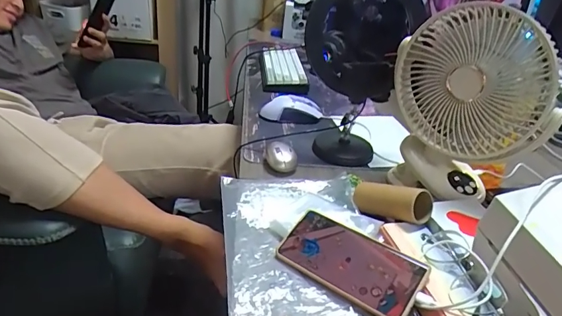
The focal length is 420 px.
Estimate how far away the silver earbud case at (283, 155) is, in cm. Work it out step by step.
Edge pixels: (265, 157), (297, 157)
Physical size ≈ 5.2 cm
Apparent size = 297 − 265 = 32 px
Distance = focal length × physical size ÷ apparent size = 420 × 5.2 ÷ 32 = 68.2 cm
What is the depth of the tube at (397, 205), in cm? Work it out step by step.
Edge pixels: (352, 197), (432, 208)
Physical size ≈ 10.7 cm
Apparent size = √((432 − 352)² + (208 − 197)²) = 81 px
Distance = focal length × physical size ÷ apparent size = 420 × 10.7 ÷ 81 = 55.5 cm
